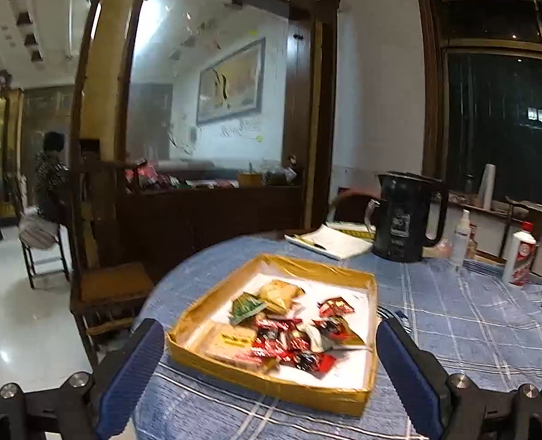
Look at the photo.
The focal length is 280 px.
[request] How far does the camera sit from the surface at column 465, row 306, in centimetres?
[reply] Close to 45.2 cm.
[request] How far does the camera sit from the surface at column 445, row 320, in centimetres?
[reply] Close to 40.4 cm.
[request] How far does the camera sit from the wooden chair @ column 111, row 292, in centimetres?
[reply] Close to 98.7 cm.
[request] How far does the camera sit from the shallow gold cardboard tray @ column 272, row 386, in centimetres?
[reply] Close to 23.2 cm.
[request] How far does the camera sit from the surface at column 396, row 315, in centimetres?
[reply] Close to 42.6 cm.
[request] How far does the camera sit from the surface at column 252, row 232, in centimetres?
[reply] Close to 179.2 cm.
